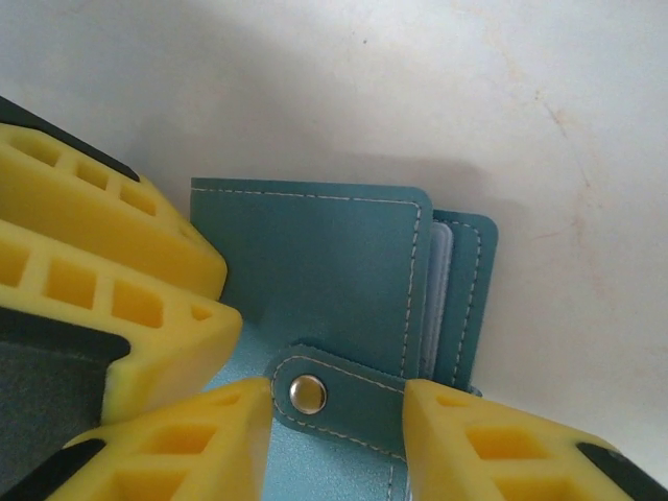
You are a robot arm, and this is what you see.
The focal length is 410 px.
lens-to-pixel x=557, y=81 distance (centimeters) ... 9.8
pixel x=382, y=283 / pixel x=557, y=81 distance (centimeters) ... 6.4
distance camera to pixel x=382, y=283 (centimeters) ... 9.9
